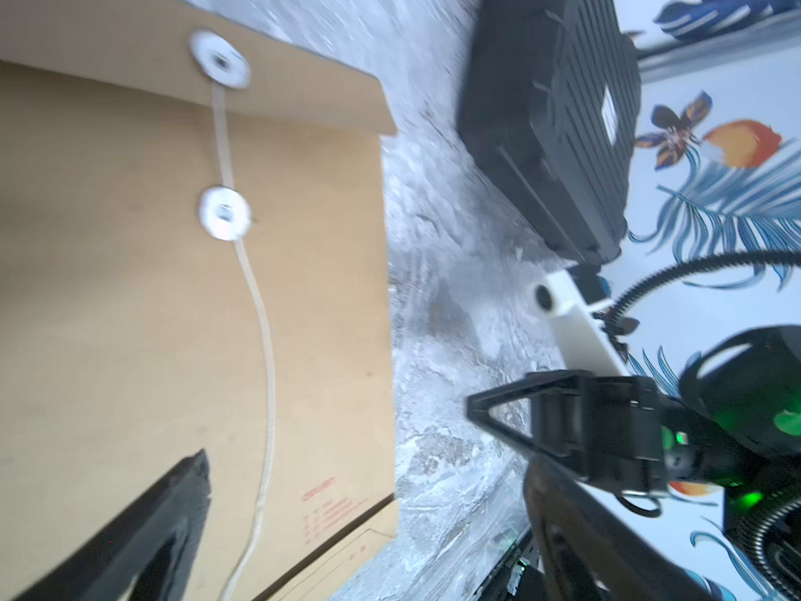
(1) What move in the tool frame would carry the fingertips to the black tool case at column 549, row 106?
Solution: right by 5.8 inches; up by 3.2 inches; forward by 9.6 inches
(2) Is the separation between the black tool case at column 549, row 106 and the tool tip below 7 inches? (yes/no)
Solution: no
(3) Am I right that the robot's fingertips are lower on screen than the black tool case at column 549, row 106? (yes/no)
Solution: yes
